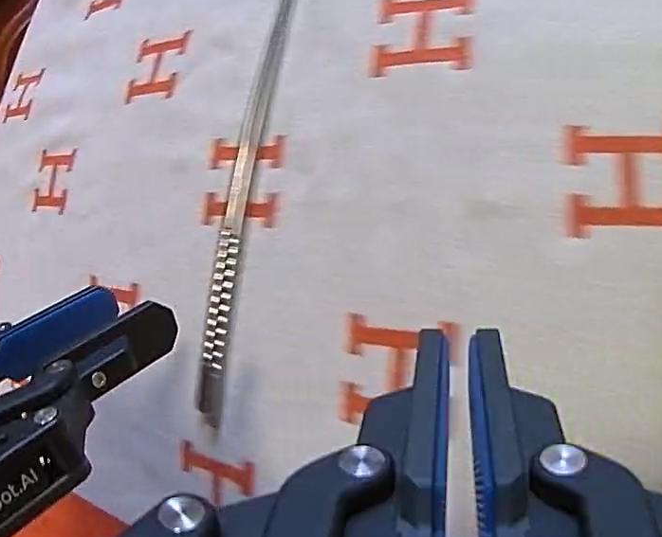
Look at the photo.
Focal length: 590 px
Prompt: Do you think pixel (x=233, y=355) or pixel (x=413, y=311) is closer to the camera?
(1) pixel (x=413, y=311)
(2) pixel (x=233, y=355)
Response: (1)

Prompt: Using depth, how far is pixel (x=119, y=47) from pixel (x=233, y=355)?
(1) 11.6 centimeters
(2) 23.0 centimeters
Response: (2)

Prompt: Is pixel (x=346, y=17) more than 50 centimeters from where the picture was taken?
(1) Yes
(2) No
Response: (2)

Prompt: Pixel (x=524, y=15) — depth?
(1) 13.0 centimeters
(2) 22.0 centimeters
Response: (2)

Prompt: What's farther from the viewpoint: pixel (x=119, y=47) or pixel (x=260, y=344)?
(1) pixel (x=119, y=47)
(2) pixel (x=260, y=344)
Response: (1)

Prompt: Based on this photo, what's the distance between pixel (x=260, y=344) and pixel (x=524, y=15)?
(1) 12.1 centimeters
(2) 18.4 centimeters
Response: (2)

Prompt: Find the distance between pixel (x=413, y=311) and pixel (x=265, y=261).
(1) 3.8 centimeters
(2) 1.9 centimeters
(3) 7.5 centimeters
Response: (3)

